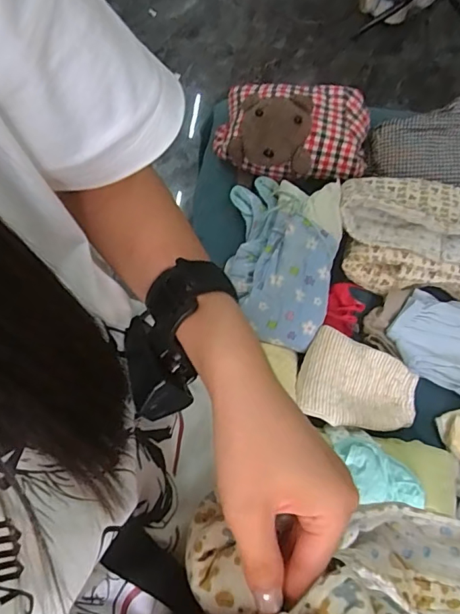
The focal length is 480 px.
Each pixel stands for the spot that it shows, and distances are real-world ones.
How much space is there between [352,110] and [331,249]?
300 millimetres

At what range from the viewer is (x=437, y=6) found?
1.88 metres

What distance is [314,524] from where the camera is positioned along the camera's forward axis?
0.23 meters

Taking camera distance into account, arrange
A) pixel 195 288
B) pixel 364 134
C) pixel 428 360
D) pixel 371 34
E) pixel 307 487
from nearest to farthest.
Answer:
pixel 307 487 < pixel 195 288 < pixel 428 360 < pixel 364 134 < pixel 371 34

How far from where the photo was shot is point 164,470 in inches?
13.51

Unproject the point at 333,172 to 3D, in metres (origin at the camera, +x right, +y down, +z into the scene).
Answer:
(0.194, -0.248, 0.895)

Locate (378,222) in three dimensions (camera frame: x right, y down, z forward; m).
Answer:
(0.260, -0.146, 0.837)

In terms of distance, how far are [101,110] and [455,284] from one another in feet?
2.44

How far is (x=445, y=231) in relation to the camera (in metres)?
0.80

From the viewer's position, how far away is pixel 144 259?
11.88 inches

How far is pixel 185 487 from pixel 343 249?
58.0 centimetres

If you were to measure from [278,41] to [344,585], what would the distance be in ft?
6.22

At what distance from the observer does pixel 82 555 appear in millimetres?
218

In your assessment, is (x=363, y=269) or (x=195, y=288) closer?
(x=195, y=288)

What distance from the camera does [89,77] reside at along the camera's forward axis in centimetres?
22.3

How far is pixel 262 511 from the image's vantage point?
8.79 inches

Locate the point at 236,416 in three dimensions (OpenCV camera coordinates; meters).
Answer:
(0.003, 0.054, 0.236)

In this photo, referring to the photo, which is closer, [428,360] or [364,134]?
[428,360]

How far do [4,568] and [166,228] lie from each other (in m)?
0.20

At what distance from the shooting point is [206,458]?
415 mm

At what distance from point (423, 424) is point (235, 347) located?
63.2 centimetres

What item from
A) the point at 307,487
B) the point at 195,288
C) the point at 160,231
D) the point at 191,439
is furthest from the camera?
the point at 191,439
